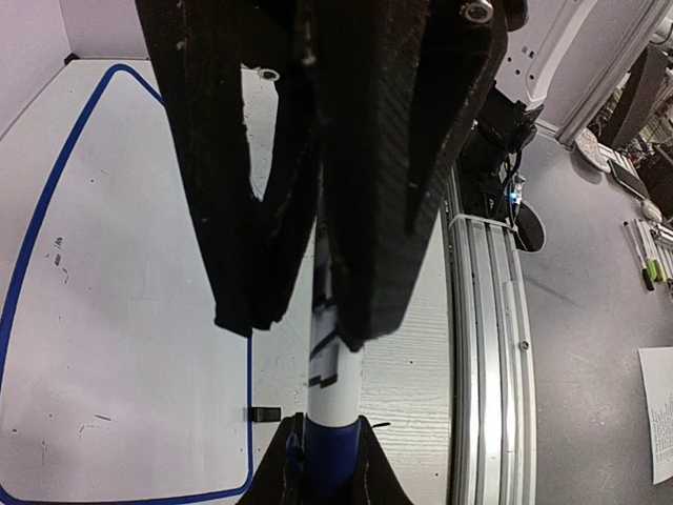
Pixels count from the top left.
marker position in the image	(334, 404)
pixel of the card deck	card deck not visible
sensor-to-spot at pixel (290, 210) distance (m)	0.073
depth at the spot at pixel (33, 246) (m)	0.141
